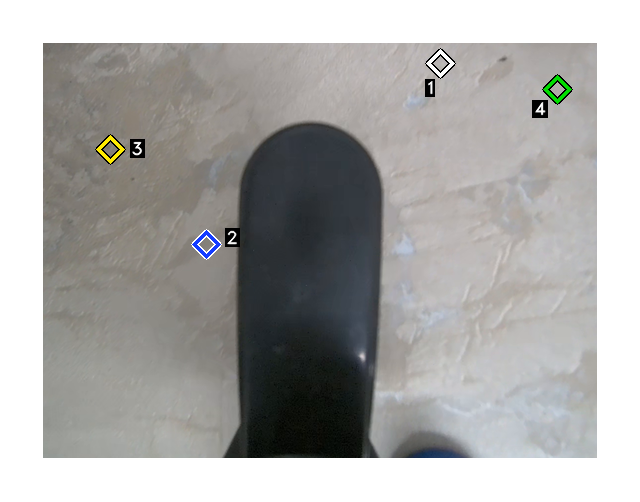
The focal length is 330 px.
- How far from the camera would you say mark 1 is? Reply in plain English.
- Depth: 5.3in.
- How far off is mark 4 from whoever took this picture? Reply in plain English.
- About 5.2in from the camera.
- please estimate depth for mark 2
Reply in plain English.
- That's 5.4in.
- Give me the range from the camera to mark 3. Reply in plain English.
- The camera is 5.6in from mark 3.
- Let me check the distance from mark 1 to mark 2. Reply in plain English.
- Best guess: 4.6in.
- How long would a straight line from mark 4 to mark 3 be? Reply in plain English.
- approx 7.3in
